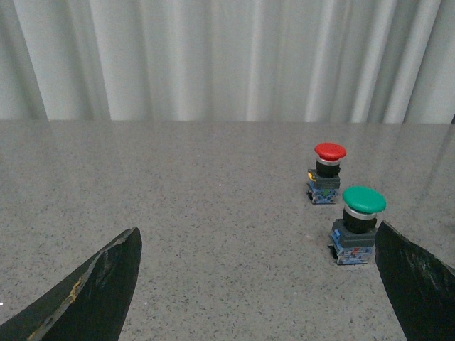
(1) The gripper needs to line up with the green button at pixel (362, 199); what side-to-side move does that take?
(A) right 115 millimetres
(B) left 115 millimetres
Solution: A
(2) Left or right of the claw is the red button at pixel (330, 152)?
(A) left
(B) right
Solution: B
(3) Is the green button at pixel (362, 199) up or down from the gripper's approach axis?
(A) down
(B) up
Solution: A
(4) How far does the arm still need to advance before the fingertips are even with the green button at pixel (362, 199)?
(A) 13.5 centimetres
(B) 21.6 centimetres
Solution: A
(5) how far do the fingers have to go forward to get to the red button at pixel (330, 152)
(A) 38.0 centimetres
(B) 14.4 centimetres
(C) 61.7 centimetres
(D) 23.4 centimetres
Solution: D
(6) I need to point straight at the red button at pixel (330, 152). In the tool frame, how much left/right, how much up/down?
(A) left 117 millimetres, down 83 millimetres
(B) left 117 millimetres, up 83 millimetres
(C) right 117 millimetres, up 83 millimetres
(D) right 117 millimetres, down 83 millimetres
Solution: D
